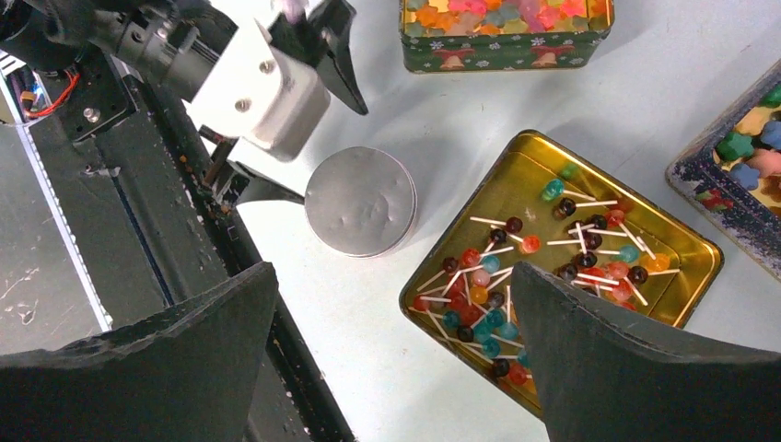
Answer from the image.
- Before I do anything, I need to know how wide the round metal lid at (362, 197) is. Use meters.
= 0.083
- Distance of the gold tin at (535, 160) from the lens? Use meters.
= 0.341
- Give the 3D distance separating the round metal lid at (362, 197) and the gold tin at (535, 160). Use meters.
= 0.157
